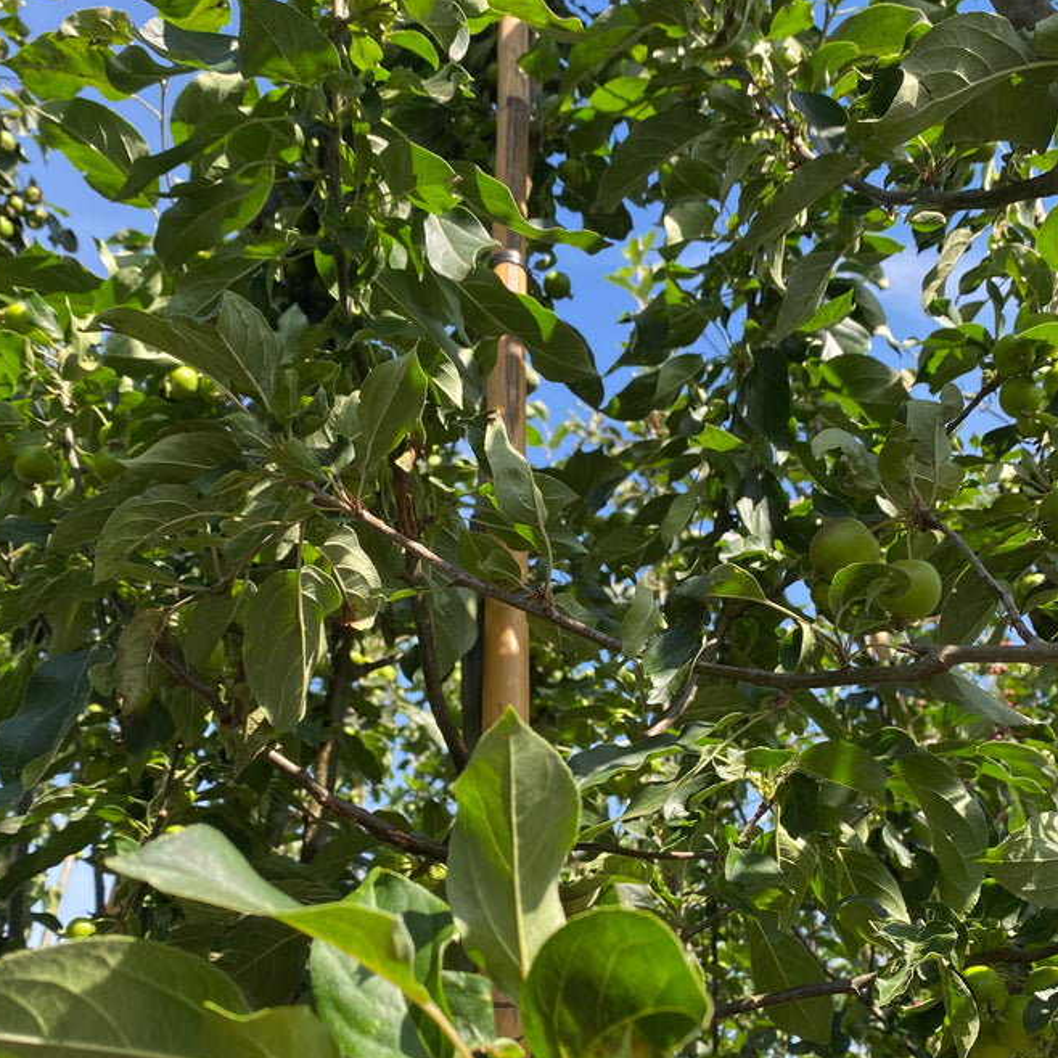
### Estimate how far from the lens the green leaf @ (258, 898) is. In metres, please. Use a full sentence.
Relative to the camera, the green leaf @ (258, 898) sits at a depth of 0.367 m.

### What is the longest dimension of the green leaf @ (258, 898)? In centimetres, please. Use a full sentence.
Taking its longest dimension, the green leaf @ (258, 898) measures about 7.8 cm.

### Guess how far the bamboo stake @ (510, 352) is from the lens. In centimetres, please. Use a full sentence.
The distance between the lens and the bamboo stake @ (510, 352) is 99.8 cm.

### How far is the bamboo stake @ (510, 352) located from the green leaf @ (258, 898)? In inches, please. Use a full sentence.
The segment joining the bamboo stake @ (510, 352) and the green leaf @ (258, 898) has a length of 26.8 in.

